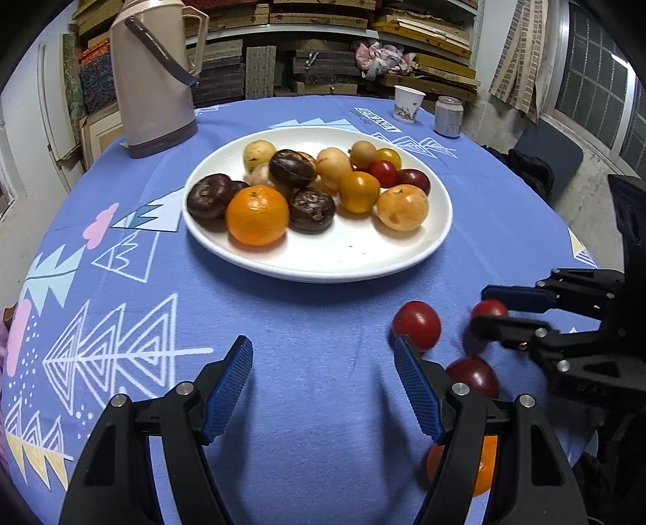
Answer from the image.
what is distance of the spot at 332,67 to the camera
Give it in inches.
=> 40.0 inches
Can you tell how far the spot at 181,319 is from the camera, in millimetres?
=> 154 millimetres
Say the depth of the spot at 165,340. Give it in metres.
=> 0.142 metres
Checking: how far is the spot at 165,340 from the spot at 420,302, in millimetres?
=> 173 millimetres
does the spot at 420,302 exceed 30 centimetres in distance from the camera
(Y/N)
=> N
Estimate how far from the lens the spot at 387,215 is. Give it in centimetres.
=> 19.4 centimetres
